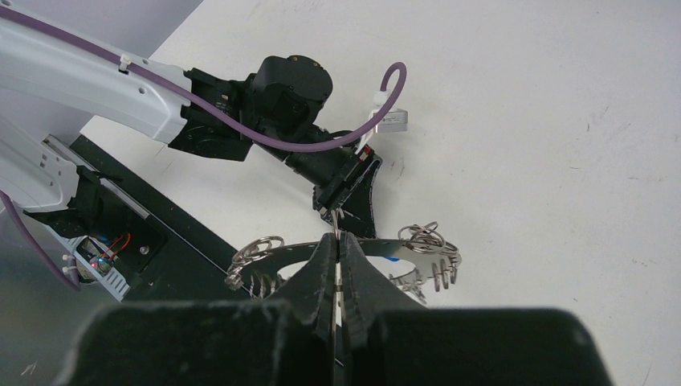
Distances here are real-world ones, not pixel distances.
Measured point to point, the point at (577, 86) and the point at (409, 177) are 28.6 centimetres apart.
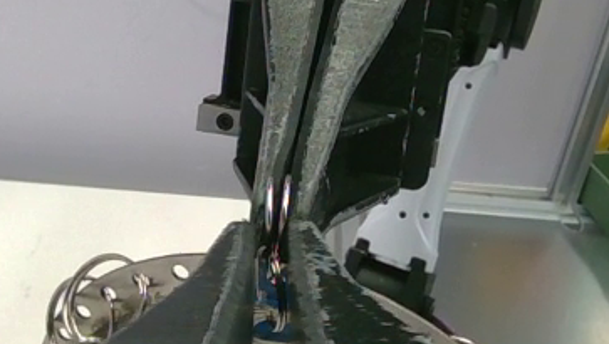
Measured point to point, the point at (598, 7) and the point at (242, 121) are 66.8 centimetres apart.
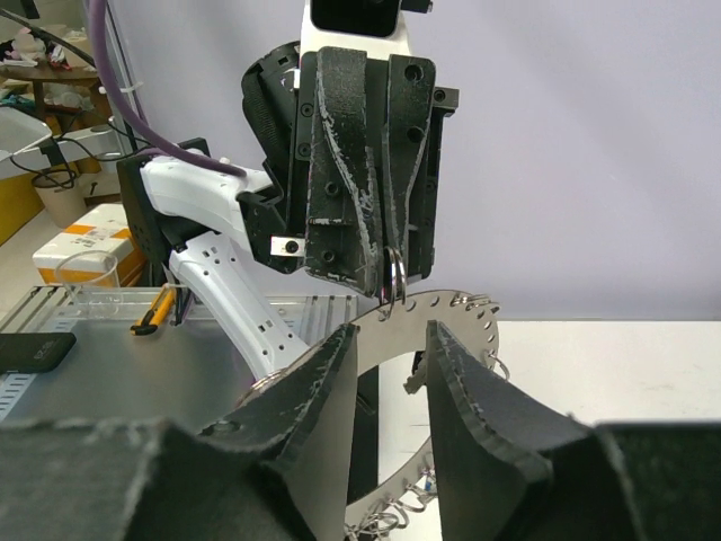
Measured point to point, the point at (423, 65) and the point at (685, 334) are 78.6 centimetres apart.
